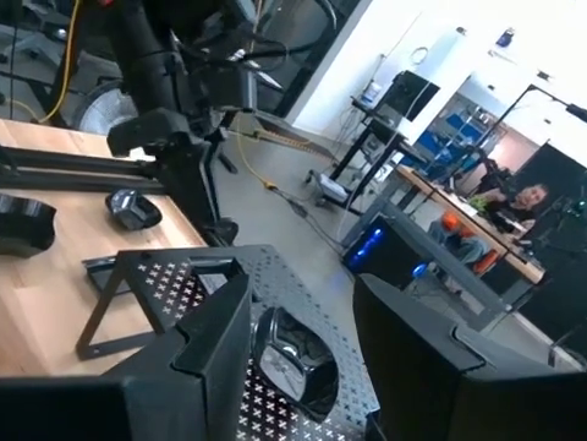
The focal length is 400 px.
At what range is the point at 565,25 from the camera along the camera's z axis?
4225 millimetres

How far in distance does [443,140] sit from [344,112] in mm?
1360

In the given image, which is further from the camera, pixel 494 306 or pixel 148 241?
pixel 494 306

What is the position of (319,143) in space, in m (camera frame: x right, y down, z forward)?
(0.350, -1.039, 5.418)

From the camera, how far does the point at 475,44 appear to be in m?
4.638

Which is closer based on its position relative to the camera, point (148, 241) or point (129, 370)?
point (129, 370)

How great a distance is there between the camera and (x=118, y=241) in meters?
0.553

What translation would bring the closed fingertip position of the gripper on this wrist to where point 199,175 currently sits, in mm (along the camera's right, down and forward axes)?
(-88, -59, 242)

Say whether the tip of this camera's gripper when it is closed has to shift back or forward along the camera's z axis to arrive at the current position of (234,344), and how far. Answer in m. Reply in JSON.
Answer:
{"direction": "back", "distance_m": 0.030}

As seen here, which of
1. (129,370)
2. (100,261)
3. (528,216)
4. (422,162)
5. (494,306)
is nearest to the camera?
(129,370)

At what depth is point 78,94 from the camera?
97.01 inches

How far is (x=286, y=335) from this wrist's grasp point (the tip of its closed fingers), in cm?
25.4

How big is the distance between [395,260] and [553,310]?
239.5 centimetres

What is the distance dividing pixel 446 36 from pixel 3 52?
4.504m

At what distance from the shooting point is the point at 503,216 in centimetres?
310.1

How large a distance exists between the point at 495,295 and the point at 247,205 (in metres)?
1.874

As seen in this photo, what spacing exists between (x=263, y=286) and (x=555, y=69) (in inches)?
198.10

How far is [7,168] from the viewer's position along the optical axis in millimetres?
503

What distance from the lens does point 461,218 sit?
9.546ft

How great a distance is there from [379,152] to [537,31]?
2339 mm

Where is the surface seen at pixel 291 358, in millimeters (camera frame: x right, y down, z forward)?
(-2, 115, 330)

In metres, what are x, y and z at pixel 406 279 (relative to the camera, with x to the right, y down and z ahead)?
(0.806, 0.424, 2.885)

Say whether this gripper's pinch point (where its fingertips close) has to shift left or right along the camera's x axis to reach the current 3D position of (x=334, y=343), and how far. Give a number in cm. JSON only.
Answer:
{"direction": "right", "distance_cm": 3.9}

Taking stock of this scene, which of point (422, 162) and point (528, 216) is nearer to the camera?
point (528, 216)

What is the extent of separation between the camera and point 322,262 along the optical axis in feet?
9.848

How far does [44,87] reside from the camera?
101.31 inches

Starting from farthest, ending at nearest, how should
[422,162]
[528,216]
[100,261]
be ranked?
[422,162]
[528,216]
[100,261]
